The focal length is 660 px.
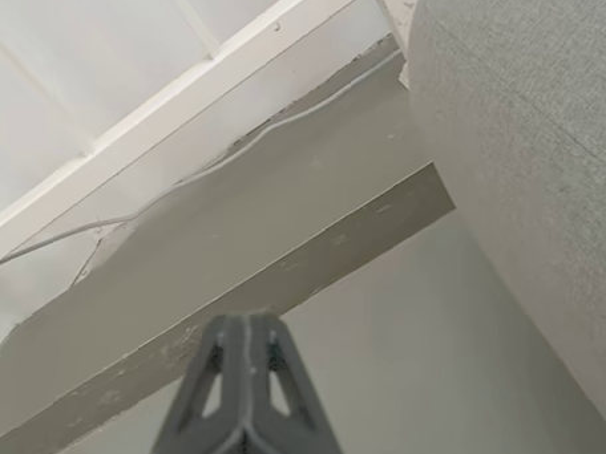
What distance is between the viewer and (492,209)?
378mm

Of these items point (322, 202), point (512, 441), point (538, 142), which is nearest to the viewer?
point (538, 142)

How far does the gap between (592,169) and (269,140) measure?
715 millimetres

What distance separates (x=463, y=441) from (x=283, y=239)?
0.312 meters

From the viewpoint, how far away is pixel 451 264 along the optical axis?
70.6 cm

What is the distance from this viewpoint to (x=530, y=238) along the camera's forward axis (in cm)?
32.9

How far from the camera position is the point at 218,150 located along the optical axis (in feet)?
3.433

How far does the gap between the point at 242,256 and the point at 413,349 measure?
0.246 meters

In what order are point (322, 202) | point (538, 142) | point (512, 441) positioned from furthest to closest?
1. point (322, 202)
2. point (512, 441)
3. point (538, 142)

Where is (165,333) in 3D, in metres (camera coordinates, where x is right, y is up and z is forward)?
(-0.166, -0.130, 0.772)

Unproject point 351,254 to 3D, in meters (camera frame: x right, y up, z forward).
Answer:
(0.055, -0.032, 0.762)

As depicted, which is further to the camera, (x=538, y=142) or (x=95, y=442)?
(x=95, y=442)

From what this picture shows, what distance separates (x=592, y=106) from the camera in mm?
280

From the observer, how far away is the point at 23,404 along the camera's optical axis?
2.723ft

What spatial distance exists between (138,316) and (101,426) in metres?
0.158

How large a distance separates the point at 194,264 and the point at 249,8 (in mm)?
399

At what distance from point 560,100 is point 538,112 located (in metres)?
0.011

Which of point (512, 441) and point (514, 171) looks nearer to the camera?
point (514, 171)

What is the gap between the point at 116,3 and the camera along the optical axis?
3.062 feet

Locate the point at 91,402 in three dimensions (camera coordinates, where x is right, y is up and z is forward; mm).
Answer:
(-272, -228, 805)

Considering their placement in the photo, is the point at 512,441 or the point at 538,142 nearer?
the point at 538,142

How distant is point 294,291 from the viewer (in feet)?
2.541

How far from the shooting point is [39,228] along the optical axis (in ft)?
2.657
